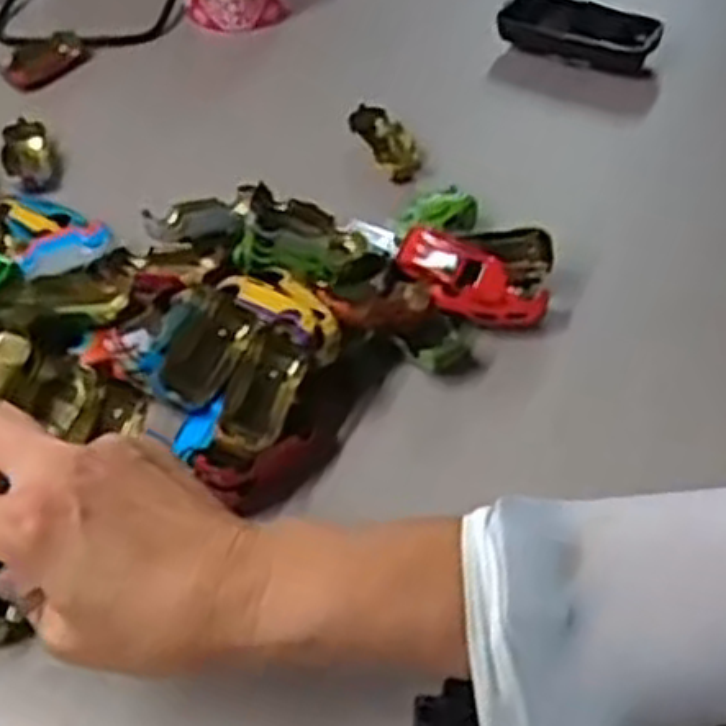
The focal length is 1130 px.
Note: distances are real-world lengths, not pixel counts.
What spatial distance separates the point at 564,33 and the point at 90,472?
1.564 ft

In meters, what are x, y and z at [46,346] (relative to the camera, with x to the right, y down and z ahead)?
(-0.151, -0.008, 0.549)

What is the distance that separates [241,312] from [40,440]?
0.161 metres

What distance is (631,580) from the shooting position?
38.8cm

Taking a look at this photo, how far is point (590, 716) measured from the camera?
0.391 meters

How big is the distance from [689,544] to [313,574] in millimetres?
131

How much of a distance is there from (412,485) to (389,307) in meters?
0.092

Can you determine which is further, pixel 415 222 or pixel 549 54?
pixel 549 54

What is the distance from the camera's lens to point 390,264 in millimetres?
594

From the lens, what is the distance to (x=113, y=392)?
0.539m

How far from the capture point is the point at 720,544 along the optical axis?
0.390 meters

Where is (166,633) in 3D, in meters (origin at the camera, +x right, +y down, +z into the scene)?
(-0.066, 0.091, 0.382)

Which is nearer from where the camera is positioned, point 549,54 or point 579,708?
point 579,708

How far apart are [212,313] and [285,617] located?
0.208m

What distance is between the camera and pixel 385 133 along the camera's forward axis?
714 mm

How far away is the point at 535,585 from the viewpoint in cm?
38.5

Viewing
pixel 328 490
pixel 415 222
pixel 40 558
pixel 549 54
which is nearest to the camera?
pixel 40 558

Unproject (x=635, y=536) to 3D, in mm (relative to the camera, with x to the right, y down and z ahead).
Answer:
(96, 61, 394)

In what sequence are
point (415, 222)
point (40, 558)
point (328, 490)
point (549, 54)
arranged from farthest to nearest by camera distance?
point (549, 54)
point (415, 222)
point (328, 490)
point (40, 558)

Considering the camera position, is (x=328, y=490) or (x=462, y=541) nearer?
(x=462, y=541)

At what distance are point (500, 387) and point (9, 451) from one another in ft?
0.897

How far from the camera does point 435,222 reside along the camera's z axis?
624 mm

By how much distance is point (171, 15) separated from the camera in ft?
2.766
